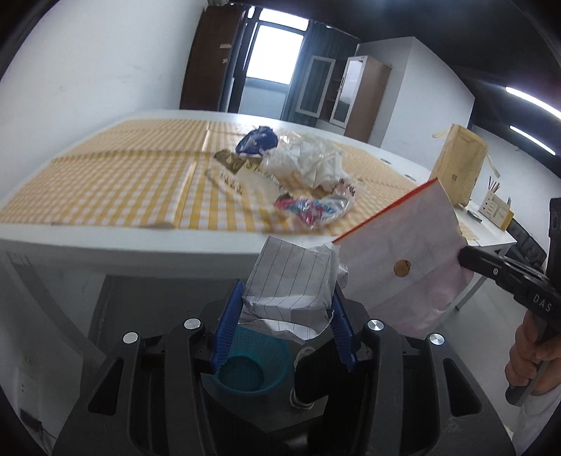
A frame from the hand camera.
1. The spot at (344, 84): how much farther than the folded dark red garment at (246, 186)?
I don't see a folded dark red garment.
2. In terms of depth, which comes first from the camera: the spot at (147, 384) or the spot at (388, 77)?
The spot at (147, 384) sits closer.
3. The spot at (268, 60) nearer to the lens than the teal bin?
No.
